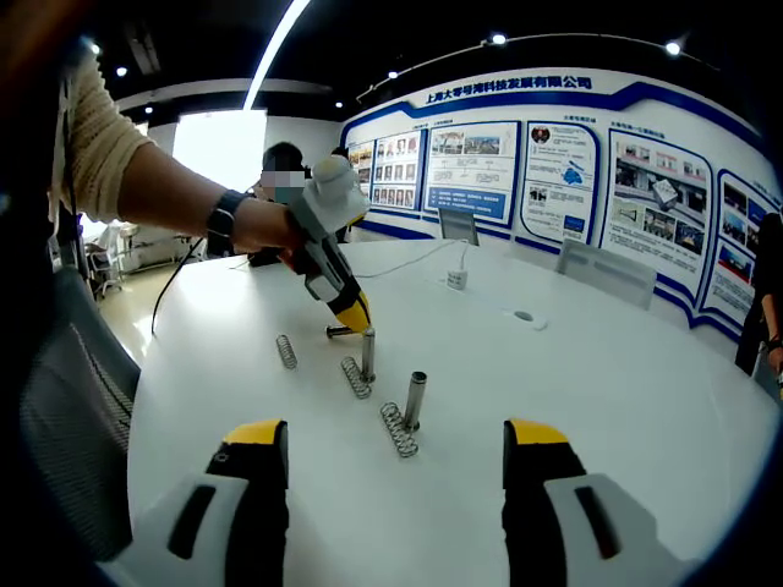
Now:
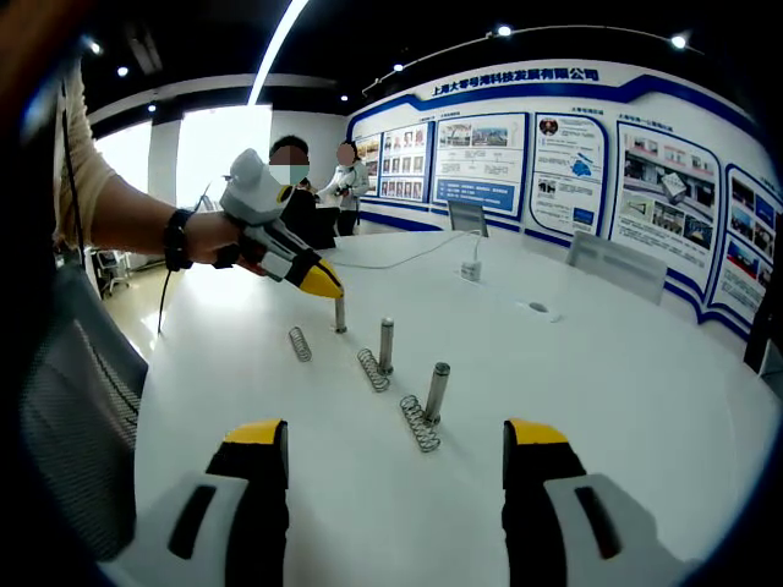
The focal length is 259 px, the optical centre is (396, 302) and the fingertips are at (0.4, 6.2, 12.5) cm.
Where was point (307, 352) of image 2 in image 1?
[293, 359]
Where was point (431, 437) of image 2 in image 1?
[409, 442]
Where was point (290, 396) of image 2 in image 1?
[279, 402]
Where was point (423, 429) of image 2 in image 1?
[402, 435]
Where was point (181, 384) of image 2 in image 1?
[175, 388]
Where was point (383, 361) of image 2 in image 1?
[365, 369]
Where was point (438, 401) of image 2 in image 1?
[416, 408]
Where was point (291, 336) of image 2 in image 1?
[278, 344]
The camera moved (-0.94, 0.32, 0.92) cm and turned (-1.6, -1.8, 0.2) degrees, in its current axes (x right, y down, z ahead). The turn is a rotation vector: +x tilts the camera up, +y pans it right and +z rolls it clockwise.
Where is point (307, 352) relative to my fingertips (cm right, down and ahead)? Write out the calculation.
Same point in image 1: (293, 359)
Lens distortion: small
Without the rotation = (293, 359) rotated by (1.6, 1.8, -0.2) degrees = (303, 351)
Disparity in x = 303 - 307 = -4 px, too small to triangulate
Depth by eye: about 25.8 cm
Right of the camera: about -9.4 cm
Down from the camera: about 5.2 cm
Offset = (right, down, depth) - fingertips = (-9.4, 5.2, 25.8) - (0.4, 6.2, 12.5) = (-9.8, -1.0, 13.3) cm
Is that point where the fingertips would close? no
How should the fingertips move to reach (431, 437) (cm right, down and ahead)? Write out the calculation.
Same point in image 1: (409, 442)
Lens distortion: too large to triangulate
Depth by eye: about 17.3 cm
Right of the camera: about 2.6 cm
Down from the camera: about 10.0 cm
Offset = (right, down, depth) - fingertips = (2.6, 10.0, 17.3) - (0.4, 6.2, 12.5) = (2.2, 3.8, 4.8) cm
Is that point where the fingertips would close? no
